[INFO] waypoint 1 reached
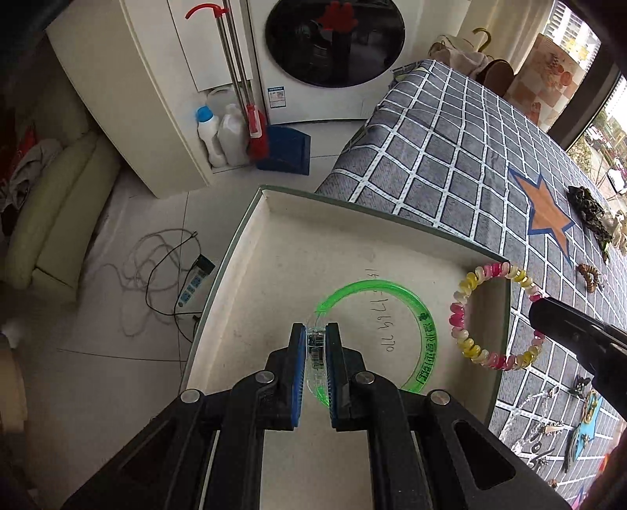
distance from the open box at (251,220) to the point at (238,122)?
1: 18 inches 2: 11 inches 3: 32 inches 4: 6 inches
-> 3
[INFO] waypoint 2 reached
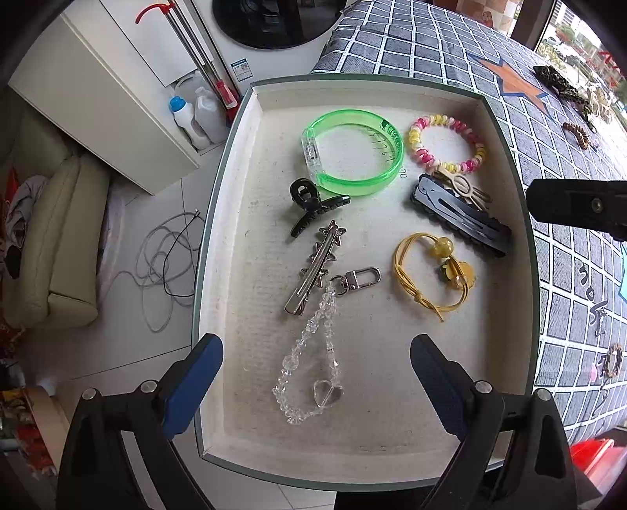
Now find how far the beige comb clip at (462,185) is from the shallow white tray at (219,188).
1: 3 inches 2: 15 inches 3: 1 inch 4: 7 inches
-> 4
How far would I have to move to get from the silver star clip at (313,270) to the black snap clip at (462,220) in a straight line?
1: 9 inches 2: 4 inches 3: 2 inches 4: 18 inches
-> 2
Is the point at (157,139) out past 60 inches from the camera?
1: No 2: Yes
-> 1
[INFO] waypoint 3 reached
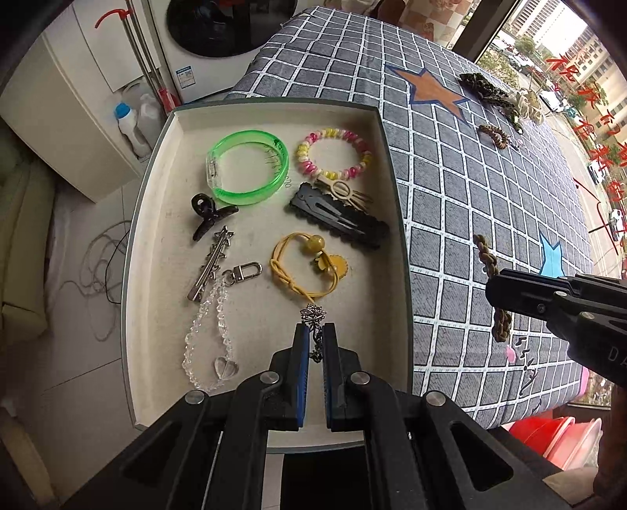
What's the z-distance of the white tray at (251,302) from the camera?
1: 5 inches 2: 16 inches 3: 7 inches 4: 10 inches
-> 3
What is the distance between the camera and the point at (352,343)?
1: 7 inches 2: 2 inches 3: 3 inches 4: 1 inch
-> 1
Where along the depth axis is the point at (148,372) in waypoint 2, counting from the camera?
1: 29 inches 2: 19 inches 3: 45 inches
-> 1
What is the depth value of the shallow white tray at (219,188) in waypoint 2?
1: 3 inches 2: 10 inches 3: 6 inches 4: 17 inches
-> 3
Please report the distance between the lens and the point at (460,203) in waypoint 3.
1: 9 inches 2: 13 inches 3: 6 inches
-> 1
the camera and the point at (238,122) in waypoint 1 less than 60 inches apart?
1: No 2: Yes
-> 2
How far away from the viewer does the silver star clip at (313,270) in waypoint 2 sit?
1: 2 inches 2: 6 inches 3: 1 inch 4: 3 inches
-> 2
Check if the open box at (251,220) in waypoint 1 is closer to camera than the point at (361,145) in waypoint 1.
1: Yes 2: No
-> 1
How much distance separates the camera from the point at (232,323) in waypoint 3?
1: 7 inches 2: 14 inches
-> 1
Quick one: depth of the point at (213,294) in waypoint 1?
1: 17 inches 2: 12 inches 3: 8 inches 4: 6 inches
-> 4
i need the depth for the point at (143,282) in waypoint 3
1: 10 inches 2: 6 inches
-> 2
